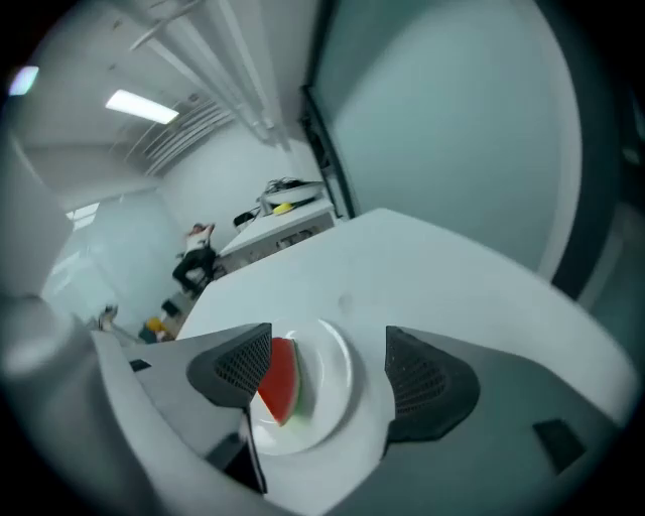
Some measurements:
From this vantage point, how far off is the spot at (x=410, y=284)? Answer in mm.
Roughly 245 millimetres.

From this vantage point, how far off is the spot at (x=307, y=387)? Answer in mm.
Roughly 159 millimetres.

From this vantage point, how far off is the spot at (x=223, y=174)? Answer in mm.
Roughly 2434 millimetres.

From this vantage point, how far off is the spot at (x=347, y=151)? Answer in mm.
Roughly 1117 millimetres.

